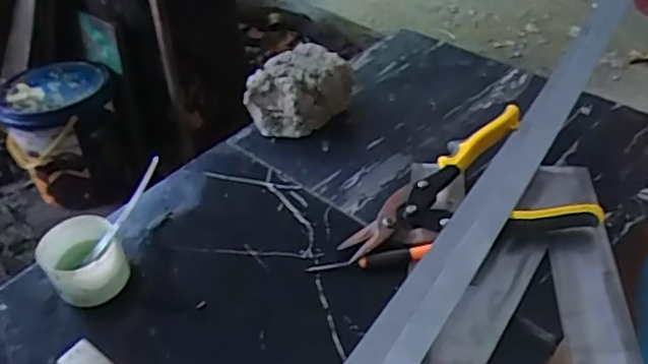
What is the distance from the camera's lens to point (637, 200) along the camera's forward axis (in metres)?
0.590

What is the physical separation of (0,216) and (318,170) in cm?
93.9

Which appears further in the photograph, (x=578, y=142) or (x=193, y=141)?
(x=193, y=141)

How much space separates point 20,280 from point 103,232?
0.099 m

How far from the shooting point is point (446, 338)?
0.489 meters

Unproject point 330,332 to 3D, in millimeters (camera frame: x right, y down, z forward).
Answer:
(6, 128, 510)

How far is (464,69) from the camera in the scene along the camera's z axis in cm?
78.8

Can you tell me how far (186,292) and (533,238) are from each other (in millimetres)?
320

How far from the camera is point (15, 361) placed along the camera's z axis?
0.509 meters

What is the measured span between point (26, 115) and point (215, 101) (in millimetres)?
445

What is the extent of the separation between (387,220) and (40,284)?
332mm

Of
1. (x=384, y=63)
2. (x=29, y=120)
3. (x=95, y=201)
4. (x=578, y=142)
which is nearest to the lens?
(x=578, y=142)

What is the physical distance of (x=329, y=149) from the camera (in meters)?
0.678

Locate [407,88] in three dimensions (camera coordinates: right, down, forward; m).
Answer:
(0.105, -0.116, 0.753)

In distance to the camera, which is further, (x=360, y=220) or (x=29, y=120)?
(x=29, y=120)

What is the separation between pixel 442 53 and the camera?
80.0cm

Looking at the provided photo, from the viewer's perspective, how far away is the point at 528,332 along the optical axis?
492mm

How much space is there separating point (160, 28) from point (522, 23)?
1.868 m

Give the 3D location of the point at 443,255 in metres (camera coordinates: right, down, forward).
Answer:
(0.105, 0.065, 0.531)

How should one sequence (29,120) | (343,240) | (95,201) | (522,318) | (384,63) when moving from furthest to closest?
(95,201) > (29,120) > (384,63) > (343,240) > (522,318)

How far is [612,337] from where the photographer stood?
478mm

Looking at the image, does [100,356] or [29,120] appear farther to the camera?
[29,120]

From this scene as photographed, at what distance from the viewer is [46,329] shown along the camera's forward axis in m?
0.533
